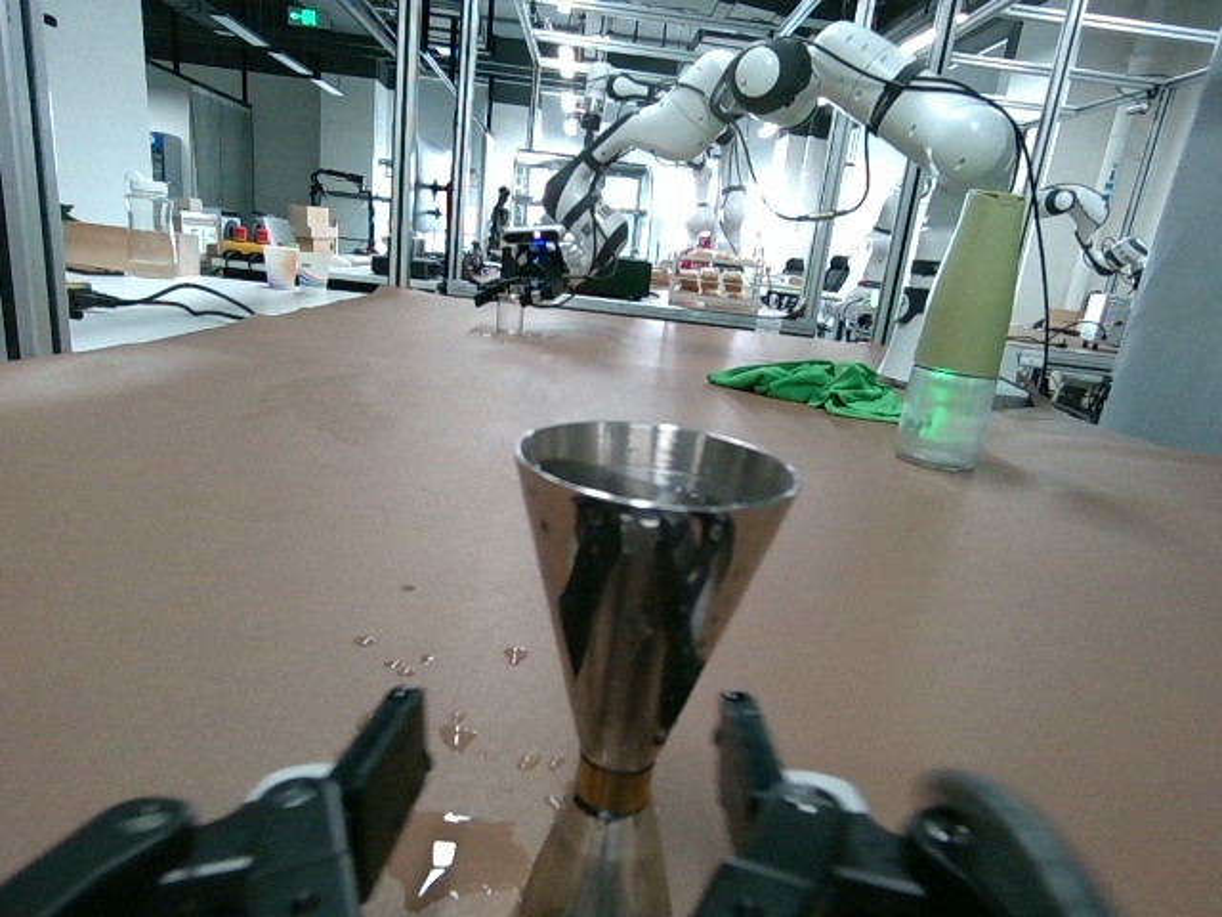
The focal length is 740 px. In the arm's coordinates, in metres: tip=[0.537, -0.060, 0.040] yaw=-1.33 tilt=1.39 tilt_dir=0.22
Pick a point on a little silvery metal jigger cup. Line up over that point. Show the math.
Little silvery metal jigger cup: pixel (655, 516)
Where the gripper would land: (570, 746)
Error right in the picture ≈ 0.009 m
Error up in the picture ≈ -0.041 m (as if seen from straight overhead; perspective puts the point's pixel above the landing spot)
Picture right, in the arm's axes = (cos(yaw), sin(yaw)) = (cos(-1.33), sin(-1.33)) = (0.238, -0.971)
Picture up, in the arm's axes = (-sin(yaw), cos(yaw)) = (0.971, 0.238)
Move = error right × picture right + error up × picture up = 0.009 × (0.238, -0.971) + (-0.041) × (0.971, 0.238) = (-0.038, -0.018) m
Goal = tip + move = (0.537, -0.060) + (-0.038, -0.018) = (0.499, -0.078) m
Length of the move = √((-0.038)² + (-0.018)²) = 0.042 m
Lined up before the move (within 0.02 m)? 0.042 ≥ 0.02, so no
